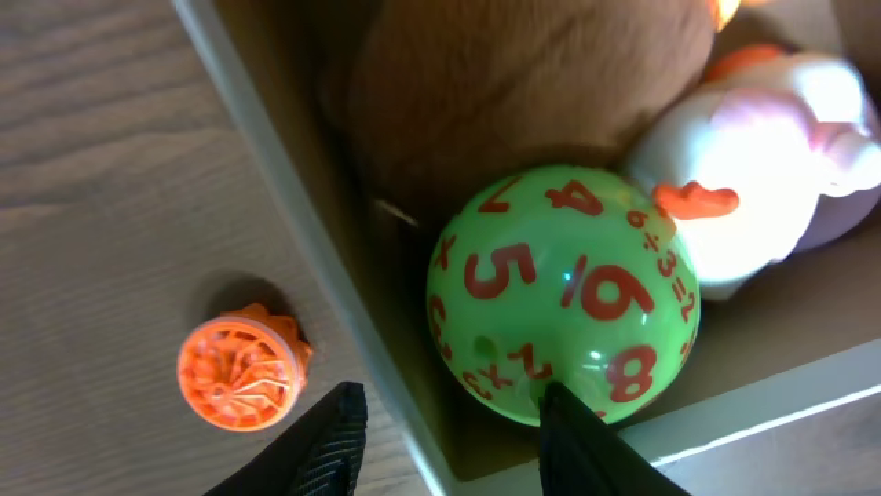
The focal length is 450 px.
Is the green ball seen at column 565, row 298 located more than 22mm to one side of the gripper's pointing line? True or false?
True.
Compare the small orange wheel seen at column 237, row 371 and the brown toy seen at column 523, row 95: which one is closer to the gripper's fingertips?
The brown toy.
To get the green ball seen at column 565, row 298 over to the small orange wheel seen at column 237, row 371, would it have to move closer to the camera or farther from the camera?
Farther.
